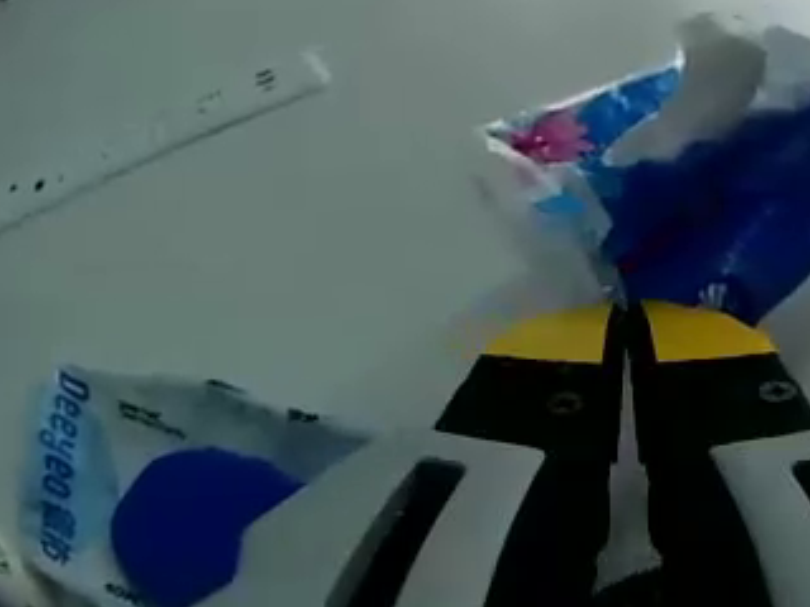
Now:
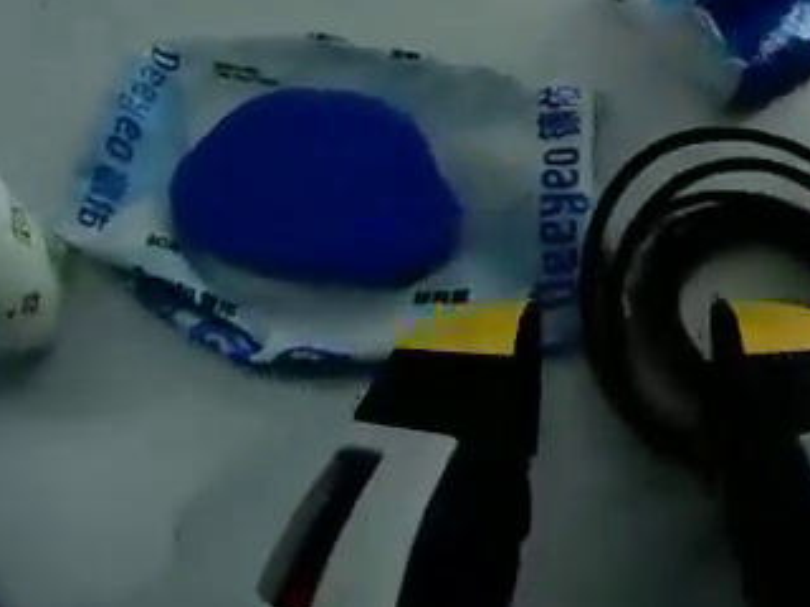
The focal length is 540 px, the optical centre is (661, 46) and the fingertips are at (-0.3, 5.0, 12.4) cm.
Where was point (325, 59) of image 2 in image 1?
[221, 413]
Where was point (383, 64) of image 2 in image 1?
[278, 426]
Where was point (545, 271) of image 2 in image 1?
out of view
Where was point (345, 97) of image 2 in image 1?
[247, 468]
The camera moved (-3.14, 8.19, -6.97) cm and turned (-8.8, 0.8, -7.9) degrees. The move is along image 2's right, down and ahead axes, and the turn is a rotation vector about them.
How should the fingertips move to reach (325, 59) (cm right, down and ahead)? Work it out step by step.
In image 1: (221, 413)
Lens distortion: too large to triangulate
Depth by eye ≈ 19.0 cm
Right of the camera ≈ -13.7 cm
Down from the camera ≈ 0.5 cm
From the fingertips = (right, down, depth) - fingertips = (-13.7, 0.5, 19.0) - (-0.3, 5.0, 12.4) = (-13.4, -4.5, 6.6) cm
Between the fingers? no
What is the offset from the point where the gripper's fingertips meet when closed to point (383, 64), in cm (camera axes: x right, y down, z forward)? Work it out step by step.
In image 1: (278, 426)
Lens distortion: too large to triangulate
Depth by eye ≈ 19.5 cm
Right of the camera ≈ -11.1 cm
Down from the camera ≈ 0.7 cm
From the fingertips = (right, down, depth) - fingertips = (-11.1, 0.7, 19.5) - (-0.3, 5.0, 12.4) = (-10.8, -4.3, 7.1) cm
Between the fingers? no
